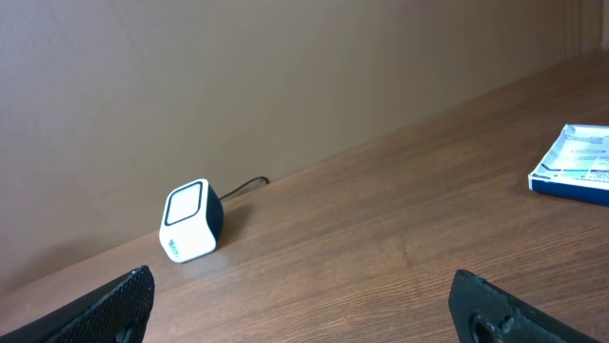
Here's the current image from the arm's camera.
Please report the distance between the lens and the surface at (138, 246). 657 millimeters
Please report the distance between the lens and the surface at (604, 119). 390 millimeters
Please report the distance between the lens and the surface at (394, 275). 318 millimeters
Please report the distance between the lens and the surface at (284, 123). 604 millimeters
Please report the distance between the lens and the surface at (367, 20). 531 millimeters
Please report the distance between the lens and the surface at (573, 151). 328 millimeters
